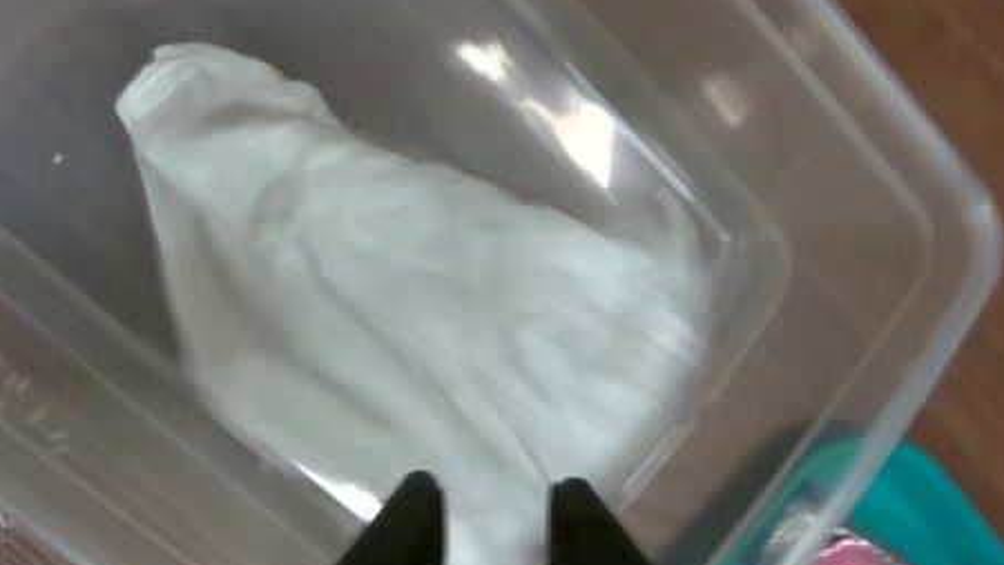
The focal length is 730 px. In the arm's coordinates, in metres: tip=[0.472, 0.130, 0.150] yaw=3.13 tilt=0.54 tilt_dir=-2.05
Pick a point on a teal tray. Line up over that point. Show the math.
Teal tray: pixel (915, 516)
Where the gripper would land: (381, 365)
Offset right in the image: about 0.216 m
Offset up in the image: about -0.069 m
Image right, in the arm's axes = (cos(yaw), sin(yaw)) = (cos(3.13), sin(3.13)) = (-1.000, 0.012)
Image up, in the arm's axes = (-sin(yaw), cos(yaw)) = (-0.012, -1.000)
Move = offset right * image right + offset up * image up = 0.216 * (-1.000, 0.012) + (-0.069) * (-0.012, -1.000) = (-0.215, 0.072) m
Goal = tip + move = (0.472, 0.130) + (-0.215, 0.072) = (0.257, 0.202) m
Distance to move = sqrt((-0.215)^2 + 0.072^2) = 0.227 m
Lined up already (within 0.02 m)? 0.227 >= 0.02, so no
